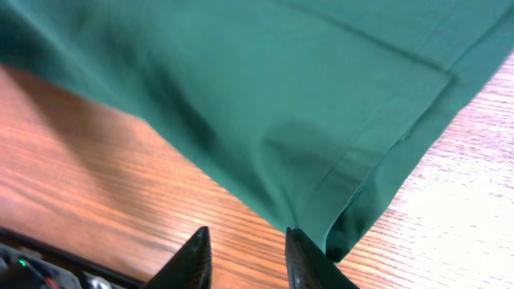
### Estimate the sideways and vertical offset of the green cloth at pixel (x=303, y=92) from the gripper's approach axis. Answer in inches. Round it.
1 right, 1 up

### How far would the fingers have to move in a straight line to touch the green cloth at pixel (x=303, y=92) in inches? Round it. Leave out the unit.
5

